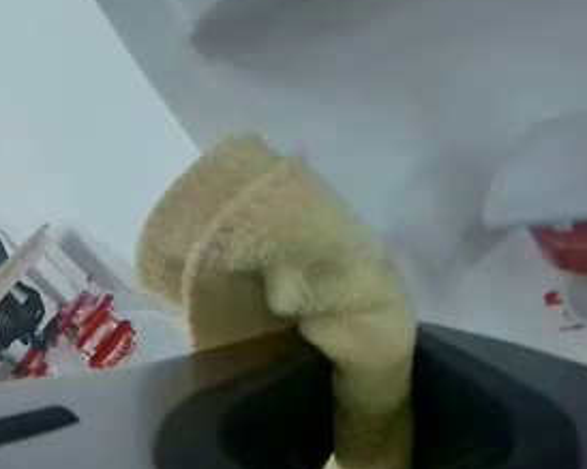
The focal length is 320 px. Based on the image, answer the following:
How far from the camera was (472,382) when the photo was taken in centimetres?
6.8

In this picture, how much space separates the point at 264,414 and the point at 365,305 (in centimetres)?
3.7

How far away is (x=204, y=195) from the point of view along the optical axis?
0.100m

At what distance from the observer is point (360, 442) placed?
9.6cm

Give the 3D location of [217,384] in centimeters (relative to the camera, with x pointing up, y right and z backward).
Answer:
(-3.5, -1.9, -7.7)

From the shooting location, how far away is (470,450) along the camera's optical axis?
70 mm

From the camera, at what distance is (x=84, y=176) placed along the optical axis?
0.788 meters

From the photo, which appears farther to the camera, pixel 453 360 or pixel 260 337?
pixel 260 337

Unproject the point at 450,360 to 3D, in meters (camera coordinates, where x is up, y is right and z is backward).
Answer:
(-0.034, 0.039, -0.077)

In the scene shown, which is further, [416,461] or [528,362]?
[416,461]

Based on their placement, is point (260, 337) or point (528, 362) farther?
point (260, 337)

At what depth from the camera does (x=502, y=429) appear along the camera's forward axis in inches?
2.23

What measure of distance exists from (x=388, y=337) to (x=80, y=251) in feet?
4.405

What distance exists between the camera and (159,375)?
3.19 inches

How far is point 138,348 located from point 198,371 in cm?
64.9

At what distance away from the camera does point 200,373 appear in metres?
0.082

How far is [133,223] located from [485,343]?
0.852 m

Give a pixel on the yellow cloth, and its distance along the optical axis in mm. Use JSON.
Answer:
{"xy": [268, 249], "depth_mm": 89}
